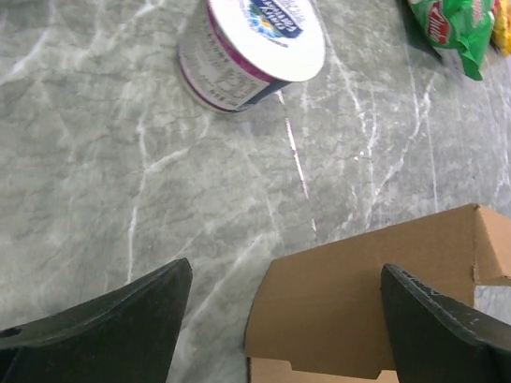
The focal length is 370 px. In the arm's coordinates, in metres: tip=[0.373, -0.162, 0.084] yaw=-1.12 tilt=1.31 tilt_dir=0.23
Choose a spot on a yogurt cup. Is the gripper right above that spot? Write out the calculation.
Yogurt cup: pixel (244, 49)
Where the gripper would land: (206, 292)
Offset right in the picture ~ -0.025 m (measured in the arm's xy plane; from this camera angle, the point appears right of the landing spot)
Offset up in the picture ~ 0.101 m
Picture right, in the arm's axes = (cos(yaw), sin(yaw)) = (cos(-1.12), sin(-1.12)) = (0.436, -0.900)
Picture up, in the arm's axes = (-sin(yaw), cos(yaw)) = (0.900, 0.436)
Move = offset right * picture right + offset up * picture up = -0.025 * (0.436, -0.900) + 0.101 * (0.900, 0.436) = (0.080, 0.067) m
Target = tip + move = (0.373, -0.162) + (0.080, 0.067) = (0.453, -0.095) m
Length of the move = sqrt(0.080**2 + 0.067**2) = 0.104 m
Lined up (within 0.02 m)? 0.104 >= 0.02, so no
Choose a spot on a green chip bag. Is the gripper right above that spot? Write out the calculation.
Green chip bag: pixel (456, 25)
Where the gripper would land: (206, 292)
Offset right in the picture ~ 0.204 m
Offset up in the picture ~ 0.282 m
Picture right, in the arm's axes = (cos(yaw), sin(yaw)) = (cos(-1.12), sin(-1.12)) = (0.436, -0.900)
Picture up, in the arm's axes = (-sin(yaw), cos(yaw)) = (0.900, 0.436)
Move = offset right * picture right + offset up * picture up = 0.204 * (0.436, -0.900) + 0.282 * (0.900, 0.436) = (0.343, -0.061) m
Target = tip + move = (0.373, -0.162) + (0.343, -0.061) = (0.716, -0.223) m
Length of the move = sqrt(0.343**2 + (-0.061)**2) = 0.348 m
Lined up (within 0.02 m)? 0.348 >= 0.02, so no
